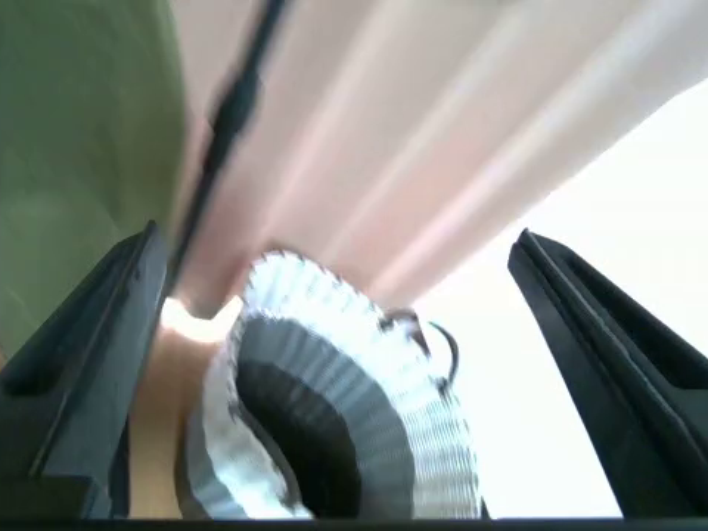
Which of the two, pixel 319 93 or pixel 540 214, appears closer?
pixel 319 93

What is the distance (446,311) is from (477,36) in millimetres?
741

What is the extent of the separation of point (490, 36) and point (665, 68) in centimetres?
33.2

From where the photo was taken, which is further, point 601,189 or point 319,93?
point 601,189

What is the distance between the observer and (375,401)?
0.901 meters

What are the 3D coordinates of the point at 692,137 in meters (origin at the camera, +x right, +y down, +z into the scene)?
(0.546, -0.207, 0.835)

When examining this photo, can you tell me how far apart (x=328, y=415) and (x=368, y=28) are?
73.6 cm

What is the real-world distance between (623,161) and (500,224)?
0.280 meters

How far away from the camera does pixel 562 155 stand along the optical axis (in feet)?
3.092

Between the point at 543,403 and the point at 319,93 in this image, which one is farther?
the point at 543,403

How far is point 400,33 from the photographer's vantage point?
0.601m

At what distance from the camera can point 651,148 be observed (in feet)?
2.871

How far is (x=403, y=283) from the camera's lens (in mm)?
1342

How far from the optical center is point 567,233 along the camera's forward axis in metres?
1.005

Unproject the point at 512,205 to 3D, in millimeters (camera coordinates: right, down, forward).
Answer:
(335, -128, 1067)

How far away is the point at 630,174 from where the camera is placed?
0.911m

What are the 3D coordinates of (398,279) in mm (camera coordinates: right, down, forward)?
(117, 37, 1309)

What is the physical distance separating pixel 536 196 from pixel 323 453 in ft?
2.273

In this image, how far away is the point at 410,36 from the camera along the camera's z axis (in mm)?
611

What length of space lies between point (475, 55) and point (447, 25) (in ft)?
0.263

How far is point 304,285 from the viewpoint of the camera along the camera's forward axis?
784 millimetres
